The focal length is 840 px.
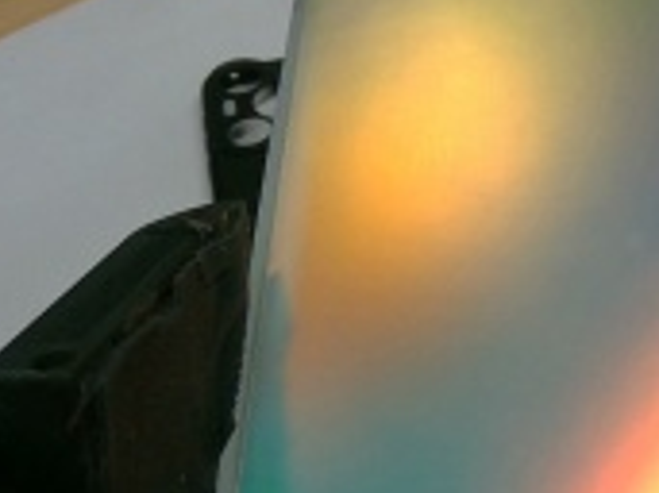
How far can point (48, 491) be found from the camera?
6.8 centimetres

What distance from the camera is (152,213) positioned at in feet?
1.118

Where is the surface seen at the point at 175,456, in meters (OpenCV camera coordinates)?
(-0.013, 0.019, 0.079)

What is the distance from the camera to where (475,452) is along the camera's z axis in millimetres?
81

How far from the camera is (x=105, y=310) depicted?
0.076m

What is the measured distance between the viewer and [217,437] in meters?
0.087

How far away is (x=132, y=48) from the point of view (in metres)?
0.418

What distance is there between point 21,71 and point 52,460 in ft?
1.253

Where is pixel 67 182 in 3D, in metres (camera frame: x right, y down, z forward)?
(-0.101, -0.026, 0.359)

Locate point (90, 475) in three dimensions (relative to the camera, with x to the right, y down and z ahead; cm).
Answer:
(-1.7, 1.7, 6.7)

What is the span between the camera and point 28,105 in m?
0.398

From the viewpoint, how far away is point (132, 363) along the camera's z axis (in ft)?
0.235

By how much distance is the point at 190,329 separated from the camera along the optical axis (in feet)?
0.268

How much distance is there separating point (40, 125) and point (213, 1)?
10.9cm

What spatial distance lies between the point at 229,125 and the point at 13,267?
96mm
